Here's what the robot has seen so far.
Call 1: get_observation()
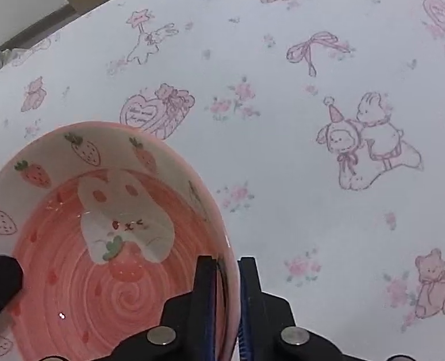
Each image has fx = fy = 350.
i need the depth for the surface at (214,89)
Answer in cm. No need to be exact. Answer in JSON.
{"estimate_cm": 19}
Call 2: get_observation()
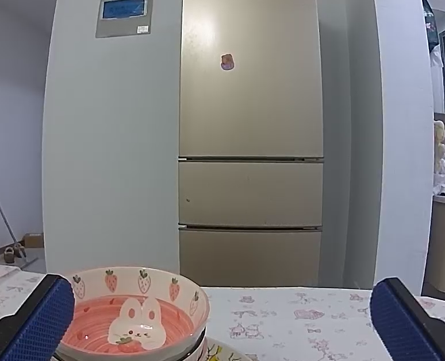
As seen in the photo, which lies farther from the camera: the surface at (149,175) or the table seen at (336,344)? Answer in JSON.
{"estimate": "surface at (149,175)"}
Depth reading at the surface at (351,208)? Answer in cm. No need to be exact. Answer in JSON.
{"estimate_cm": 169}
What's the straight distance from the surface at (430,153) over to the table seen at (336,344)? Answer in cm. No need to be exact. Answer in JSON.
{"estimate_cm": 115}
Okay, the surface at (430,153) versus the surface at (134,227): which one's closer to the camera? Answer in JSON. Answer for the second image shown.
{"estimate": "surface at (430,153)"}
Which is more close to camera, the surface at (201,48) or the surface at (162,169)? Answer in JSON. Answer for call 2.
{"estimate": "surface at (201,48)"}
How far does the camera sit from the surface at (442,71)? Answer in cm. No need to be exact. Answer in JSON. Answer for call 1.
{"estimate_cm": 16}
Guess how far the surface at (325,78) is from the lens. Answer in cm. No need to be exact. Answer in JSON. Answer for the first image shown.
{"estimate_cm": 17}
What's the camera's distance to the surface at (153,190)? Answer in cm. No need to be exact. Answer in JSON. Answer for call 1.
{"estimate_cm": 14}
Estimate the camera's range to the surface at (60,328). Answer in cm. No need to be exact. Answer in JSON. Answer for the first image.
{"estimate_cm": 14}
